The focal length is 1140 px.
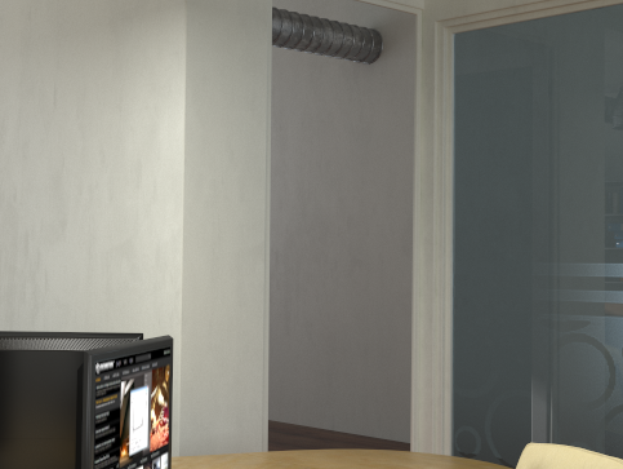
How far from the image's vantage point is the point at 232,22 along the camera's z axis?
562 centimetres

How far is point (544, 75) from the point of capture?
6.23 meters

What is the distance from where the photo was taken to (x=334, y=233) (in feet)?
36.4

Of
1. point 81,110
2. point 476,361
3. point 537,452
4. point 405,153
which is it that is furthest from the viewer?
point 405,153

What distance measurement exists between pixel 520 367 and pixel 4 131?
3184 millimetres

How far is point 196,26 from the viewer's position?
5.45 metres

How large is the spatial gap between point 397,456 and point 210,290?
4.01ft

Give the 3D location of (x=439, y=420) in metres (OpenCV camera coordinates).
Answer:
(0.70, 1.04, 6.57)

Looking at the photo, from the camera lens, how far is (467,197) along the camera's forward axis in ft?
21.5

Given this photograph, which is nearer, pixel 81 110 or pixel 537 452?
pixel 537 452

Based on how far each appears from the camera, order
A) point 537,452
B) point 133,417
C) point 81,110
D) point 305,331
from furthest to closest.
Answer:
point 305,331 > point 81,110 > point 537,452 > point 133,417

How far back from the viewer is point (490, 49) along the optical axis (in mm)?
6469

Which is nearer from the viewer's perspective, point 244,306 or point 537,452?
point 537,452

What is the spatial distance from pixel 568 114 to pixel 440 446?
1.95m

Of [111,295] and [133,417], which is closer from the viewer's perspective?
[133,417]

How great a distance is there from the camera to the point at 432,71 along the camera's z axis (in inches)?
262

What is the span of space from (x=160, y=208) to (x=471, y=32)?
2.19 m

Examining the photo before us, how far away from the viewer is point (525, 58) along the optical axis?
6.31 meters

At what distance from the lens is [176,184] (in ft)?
17.8

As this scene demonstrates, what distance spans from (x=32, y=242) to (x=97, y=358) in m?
3.44

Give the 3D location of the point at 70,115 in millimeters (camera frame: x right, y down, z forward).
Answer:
(-1303, -641, 6063)

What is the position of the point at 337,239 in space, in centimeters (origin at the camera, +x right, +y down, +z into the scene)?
(23, 5, 1106)

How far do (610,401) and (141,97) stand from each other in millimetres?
2773
